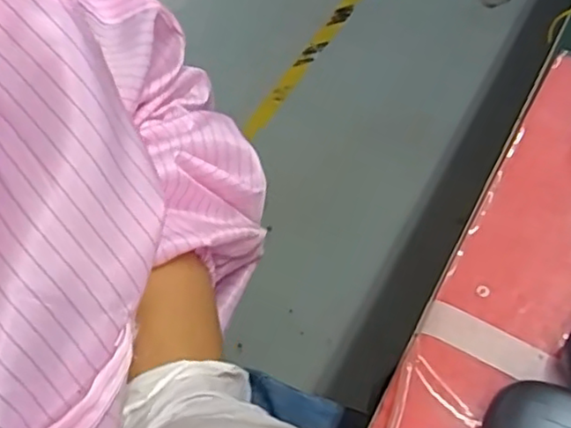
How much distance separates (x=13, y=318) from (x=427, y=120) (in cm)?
164.5

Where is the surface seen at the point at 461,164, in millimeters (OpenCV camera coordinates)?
(448, -126, 1652)

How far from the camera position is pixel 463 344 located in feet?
0.999

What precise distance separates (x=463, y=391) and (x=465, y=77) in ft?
4.850

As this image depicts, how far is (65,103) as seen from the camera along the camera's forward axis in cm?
16.5

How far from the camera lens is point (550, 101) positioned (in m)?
0.395

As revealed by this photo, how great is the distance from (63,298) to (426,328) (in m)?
0.199

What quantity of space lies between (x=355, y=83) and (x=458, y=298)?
1577 mm

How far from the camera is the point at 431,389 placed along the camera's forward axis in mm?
290

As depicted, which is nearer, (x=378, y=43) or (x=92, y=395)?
(x=92, y=395)

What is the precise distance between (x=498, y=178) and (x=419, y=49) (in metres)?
1.462

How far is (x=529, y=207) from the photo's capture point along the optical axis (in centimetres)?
35.6

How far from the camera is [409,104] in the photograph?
1745 millimetres

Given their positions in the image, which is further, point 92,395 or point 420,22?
point 420,22

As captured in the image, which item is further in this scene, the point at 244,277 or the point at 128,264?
the point at 244,277

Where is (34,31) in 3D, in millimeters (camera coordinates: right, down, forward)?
(-62, -45, 163)

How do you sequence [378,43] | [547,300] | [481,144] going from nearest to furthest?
[547,300], [481,144], [378,43]

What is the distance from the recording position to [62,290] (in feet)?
0.530

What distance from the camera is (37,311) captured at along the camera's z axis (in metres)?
0.158

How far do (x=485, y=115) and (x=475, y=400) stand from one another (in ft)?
4.701

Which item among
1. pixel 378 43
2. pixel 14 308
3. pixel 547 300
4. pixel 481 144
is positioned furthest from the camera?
pixel 378 43

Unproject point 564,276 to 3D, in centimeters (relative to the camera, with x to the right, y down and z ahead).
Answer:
(13.9, 3.1, 32.1)

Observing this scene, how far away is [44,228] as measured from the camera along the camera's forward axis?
0.527ft
